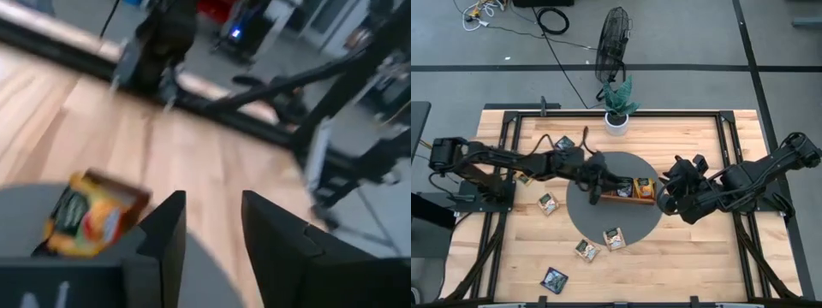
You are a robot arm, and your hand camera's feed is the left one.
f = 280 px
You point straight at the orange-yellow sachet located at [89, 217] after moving 0.101 m left and 0.081 m down.
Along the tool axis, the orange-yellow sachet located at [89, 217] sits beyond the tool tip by 0.118 m.
